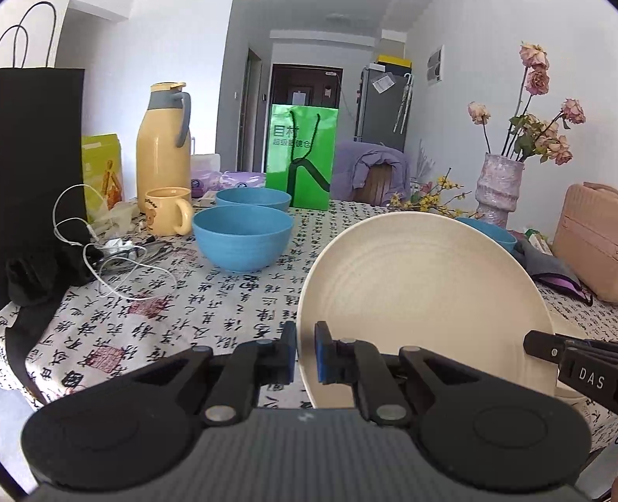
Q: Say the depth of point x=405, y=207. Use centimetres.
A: 73.6 centimetres, roughly.
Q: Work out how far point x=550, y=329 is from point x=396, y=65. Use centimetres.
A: I'd say 343.4 centimetres.
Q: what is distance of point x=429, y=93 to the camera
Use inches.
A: It's about 85.0 inches away.
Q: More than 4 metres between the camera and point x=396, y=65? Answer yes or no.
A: no
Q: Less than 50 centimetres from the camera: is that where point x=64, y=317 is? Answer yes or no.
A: yes
